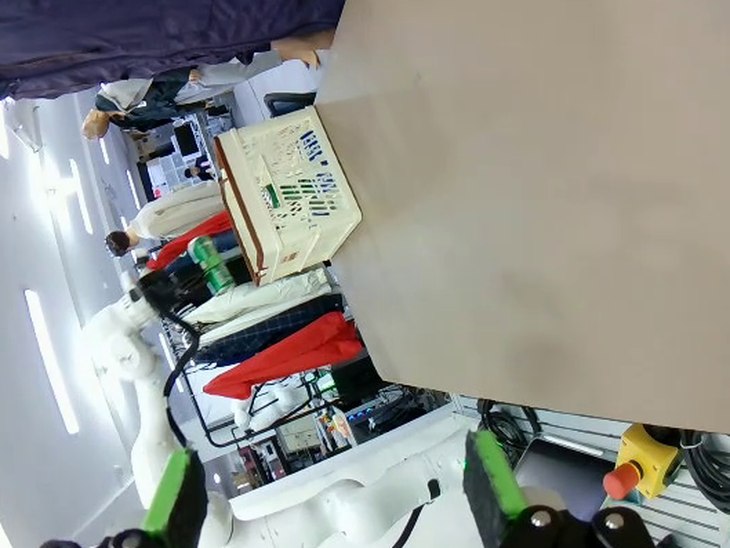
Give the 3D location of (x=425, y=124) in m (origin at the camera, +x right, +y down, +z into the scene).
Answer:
(0.074, -0.180, 0.576)

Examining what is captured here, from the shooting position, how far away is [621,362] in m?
0.396

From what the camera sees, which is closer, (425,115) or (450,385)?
(425,115)

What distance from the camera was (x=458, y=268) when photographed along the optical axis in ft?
2.091

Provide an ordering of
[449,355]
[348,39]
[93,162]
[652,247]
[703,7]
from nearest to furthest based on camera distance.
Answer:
[703,7]
[652,247]
[348,39]
[449,355]
[93,162]

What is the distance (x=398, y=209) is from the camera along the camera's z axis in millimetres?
754

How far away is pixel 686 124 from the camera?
0.258m

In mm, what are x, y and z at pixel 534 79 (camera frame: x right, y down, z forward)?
(142, -163, 375)

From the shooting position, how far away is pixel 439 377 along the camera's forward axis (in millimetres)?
856

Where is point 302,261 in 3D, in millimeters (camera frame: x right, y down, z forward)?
(-138, -28, 1092)

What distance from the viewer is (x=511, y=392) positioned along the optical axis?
0.617 metres

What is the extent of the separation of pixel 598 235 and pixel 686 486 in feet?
1.299

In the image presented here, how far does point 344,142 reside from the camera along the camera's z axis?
86.4 cm

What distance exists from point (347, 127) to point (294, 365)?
1.451 m

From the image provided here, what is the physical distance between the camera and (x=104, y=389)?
4247 millimetres

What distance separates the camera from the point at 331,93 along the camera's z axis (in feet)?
2.698

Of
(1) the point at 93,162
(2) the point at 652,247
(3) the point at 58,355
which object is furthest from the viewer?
(1) the point at 93,162

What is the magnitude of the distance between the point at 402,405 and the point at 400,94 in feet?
11.809

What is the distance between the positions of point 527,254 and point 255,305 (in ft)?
5.944

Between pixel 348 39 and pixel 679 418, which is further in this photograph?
pixel 348 39

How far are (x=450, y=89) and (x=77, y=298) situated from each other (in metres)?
4.913

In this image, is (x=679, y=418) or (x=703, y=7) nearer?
(x=703, y=7)

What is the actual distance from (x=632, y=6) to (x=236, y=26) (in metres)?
0.547
